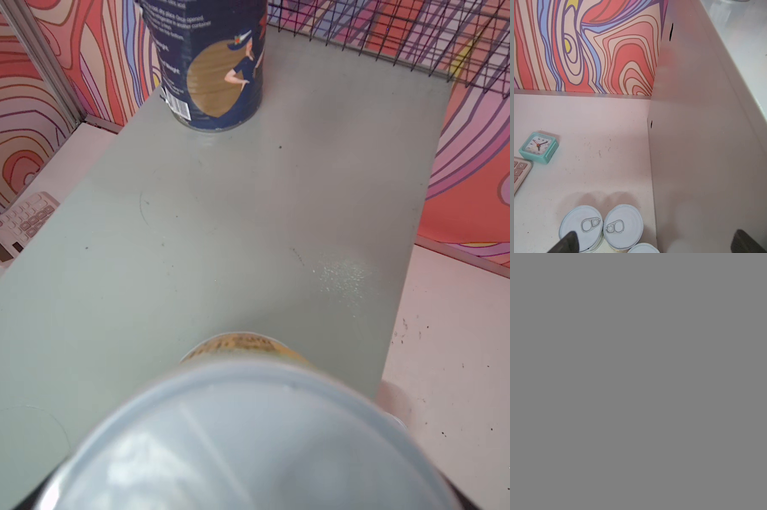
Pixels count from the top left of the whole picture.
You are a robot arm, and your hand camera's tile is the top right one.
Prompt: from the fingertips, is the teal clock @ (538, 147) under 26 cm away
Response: no

